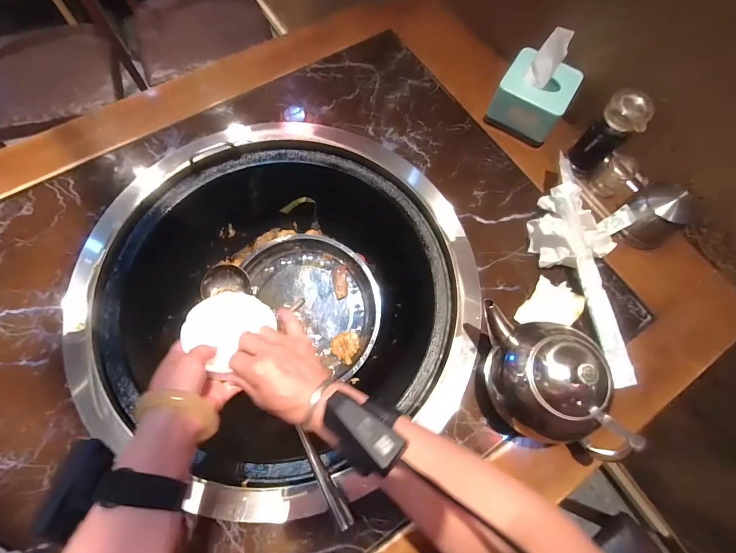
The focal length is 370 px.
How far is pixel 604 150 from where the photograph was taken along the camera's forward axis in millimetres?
580

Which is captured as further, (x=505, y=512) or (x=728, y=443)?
(x=728, y=443)

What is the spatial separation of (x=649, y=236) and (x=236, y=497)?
2.307 ft

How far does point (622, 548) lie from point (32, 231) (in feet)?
4.057

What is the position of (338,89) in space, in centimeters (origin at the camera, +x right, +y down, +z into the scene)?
(-5.6, -34.9, 68.3)

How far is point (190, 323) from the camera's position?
0.422 m

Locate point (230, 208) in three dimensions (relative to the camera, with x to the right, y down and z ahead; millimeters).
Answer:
(-252, -124, 669)

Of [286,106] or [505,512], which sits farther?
[286,106]

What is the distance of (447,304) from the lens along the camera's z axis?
1.845 ft

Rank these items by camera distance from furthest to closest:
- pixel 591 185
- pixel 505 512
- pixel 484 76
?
1. pixel 484 76
2. pixel 591 185
3. pixel 505 512

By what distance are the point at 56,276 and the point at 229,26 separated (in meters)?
1.116

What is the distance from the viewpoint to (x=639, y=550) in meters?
0.780

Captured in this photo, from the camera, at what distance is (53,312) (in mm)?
513

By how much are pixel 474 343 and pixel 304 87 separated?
1.779ft

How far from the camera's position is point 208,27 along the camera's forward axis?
3.958ft

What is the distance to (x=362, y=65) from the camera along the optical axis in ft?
2.310

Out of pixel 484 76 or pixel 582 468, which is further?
pixel 484 76

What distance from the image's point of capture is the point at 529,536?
22.5cm

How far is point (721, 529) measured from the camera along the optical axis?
0.930 metres

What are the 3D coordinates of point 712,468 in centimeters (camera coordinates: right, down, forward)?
(81.3, 45.2, 86.4)

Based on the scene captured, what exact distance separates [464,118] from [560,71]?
164 mm

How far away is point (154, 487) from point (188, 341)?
15.4 centimetres

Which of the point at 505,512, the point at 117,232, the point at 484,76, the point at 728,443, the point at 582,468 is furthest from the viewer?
the point at 728,443
